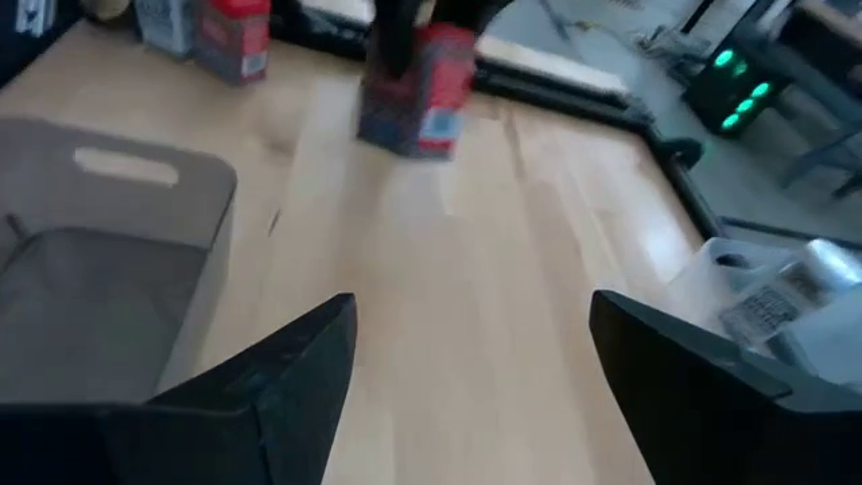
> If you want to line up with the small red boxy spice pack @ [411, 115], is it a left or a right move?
Left
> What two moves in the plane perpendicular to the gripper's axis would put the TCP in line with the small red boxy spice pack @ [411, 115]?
Left: 2.2 cm / up: 3.2 cm
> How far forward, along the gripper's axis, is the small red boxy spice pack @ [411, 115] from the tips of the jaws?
19.0 cm
